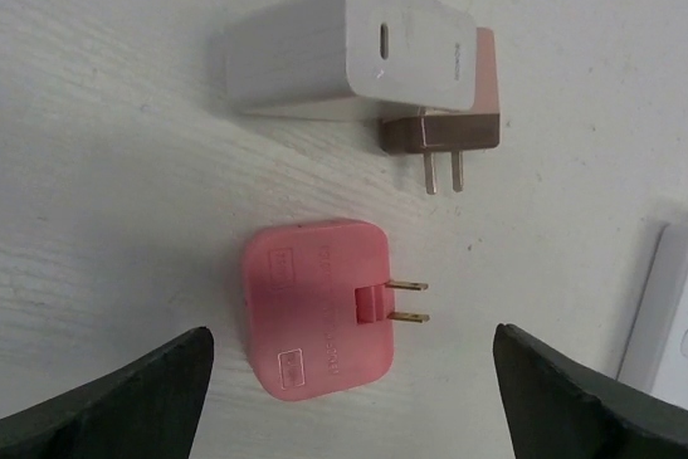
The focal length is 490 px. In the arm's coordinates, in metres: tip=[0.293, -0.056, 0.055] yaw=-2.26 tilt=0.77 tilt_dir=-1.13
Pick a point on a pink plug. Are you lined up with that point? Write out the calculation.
Pink plug: pixel (316, 279)
Where the gripper would land if lowered vertically: (322, 305)
Error right in the image ≈ -0.003 m
Error up in the image ≈ 0.011 m
Image right, in the arm's axes = (cos(yaw), sin(yaw)) = (cos(-2.26), sin(-2.26)) = (-0.636, -0.772)
Image up, in the arm's axes = (-sin(yaw), cos(yaw)) = (0.772, -0.636)
Move = error right × image right + error up × image up = -0.003 × (-0.636, -0.772) + 0.011 × (0.772, -0.636) = (0.010, -0.005) m
Target = tip + move = (0.293, -0.056) + (0.010, -0.005) = (0.303, -0.061) m
Length of the move = √(0.010² + (-0.005)²) = 0.011 m
Lined up (within 0.02 m)? 0.011 < 0.02, so yes
